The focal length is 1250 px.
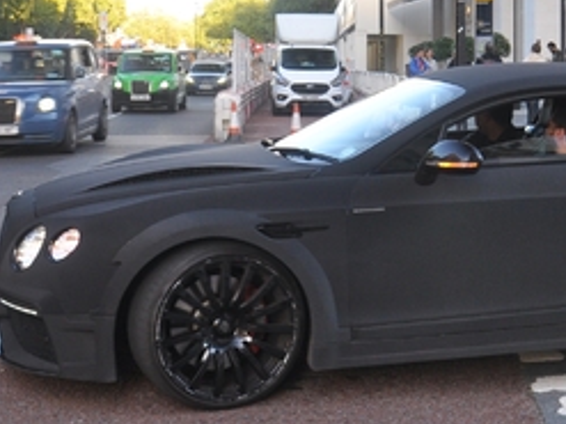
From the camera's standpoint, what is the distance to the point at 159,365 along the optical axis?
538 centimetres

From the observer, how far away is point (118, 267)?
5.34m

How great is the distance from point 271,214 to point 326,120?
137cm

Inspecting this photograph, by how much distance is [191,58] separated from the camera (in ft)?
199

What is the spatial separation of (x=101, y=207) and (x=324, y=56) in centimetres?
3042

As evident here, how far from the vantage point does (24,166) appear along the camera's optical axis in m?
18.5

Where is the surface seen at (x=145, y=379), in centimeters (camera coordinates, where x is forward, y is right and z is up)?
(597, -63, -78)

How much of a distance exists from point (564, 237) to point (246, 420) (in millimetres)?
1612

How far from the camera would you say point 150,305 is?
17.5 ft

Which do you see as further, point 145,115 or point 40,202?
point 145,115

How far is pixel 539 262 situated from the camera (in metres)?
5.51

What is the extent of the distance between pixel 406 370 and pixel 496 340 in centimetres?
67

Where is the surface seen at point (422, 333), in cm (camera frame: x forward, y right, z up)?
(548, 61, -53)

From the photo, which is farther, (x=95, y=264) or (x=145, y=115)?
(x=145, y=115)

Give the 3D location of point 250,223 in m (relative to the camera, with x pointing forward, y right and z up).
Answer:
(5.35, -0.13, -0.05)

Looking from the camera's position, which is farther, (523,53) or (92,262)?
(523,53)

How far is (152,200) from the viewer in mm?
5417

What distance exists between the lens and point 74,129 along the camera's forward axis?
67.8ft

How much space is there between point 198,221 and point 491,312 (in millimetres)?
1351

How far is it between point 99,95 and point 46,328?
58.3 feet

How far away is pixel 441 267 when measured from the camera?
5437 millimetres
